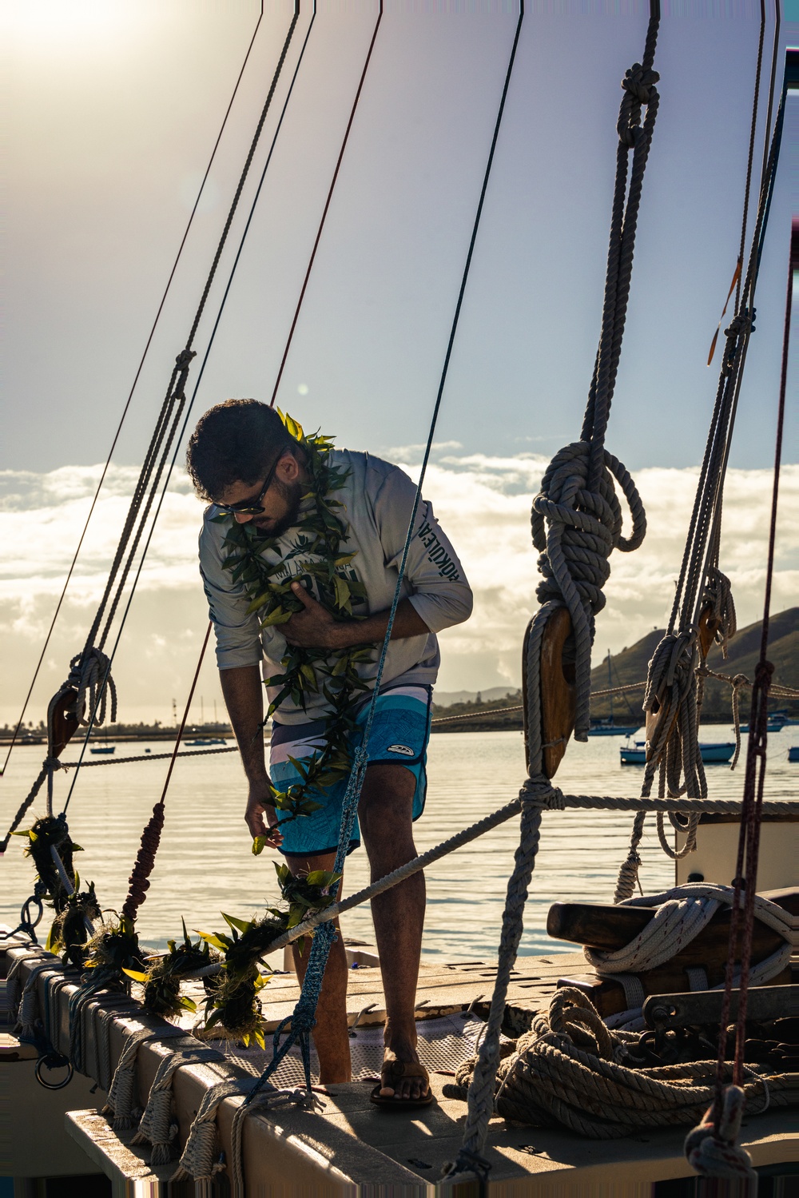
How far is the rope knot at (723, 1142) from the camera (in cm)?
144.9
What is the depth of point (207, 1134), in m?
2.346
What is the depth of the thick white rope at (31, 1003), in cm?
402.3
